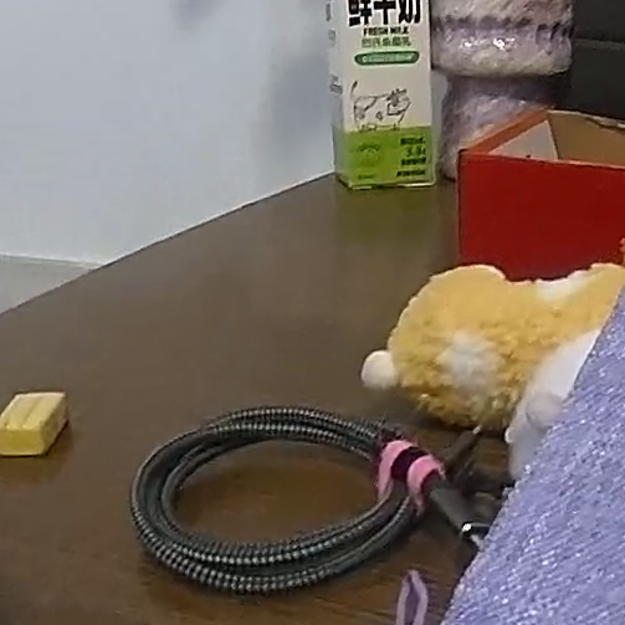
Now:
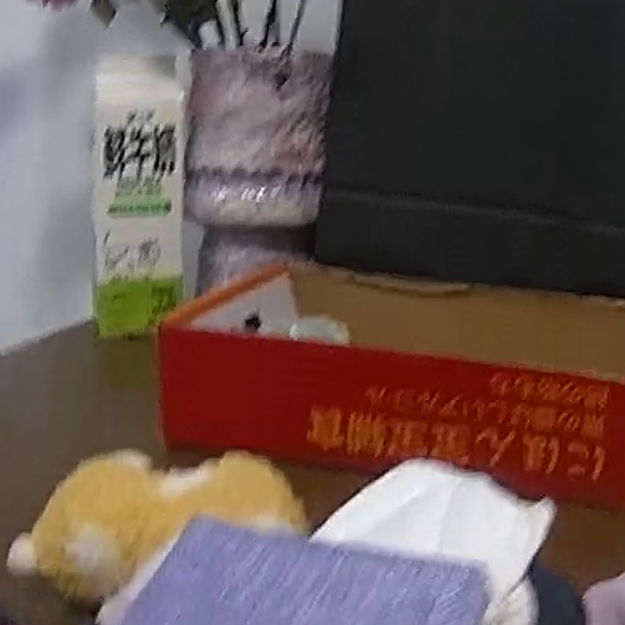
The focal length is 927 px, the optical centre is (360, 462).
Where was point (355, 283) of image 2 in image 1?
[617, 130]
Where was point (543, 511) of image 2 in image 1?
out of view
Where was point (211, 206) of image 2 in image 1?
[460, 55]
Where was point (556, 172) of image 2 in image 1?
out of view
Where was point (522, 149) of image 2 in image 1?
out of view
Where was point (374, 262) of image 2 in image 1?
out of view
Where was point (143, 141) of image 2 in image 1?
out of view
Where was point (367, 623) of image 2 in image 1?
out of view
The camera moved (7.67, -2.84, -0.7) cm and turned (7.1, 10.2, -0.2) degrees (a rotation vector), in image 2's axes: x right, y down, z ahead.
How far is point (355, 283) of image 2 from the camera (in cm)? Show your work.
Match in image 1: (617, 130)
Lens distortion: too large to triangulate
Depth ≈ 68.9 cm
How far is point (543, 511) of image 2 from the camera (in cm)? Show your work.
Match in image 1: out of view, so can't triangulate
Depth ≈ 25.7 cm
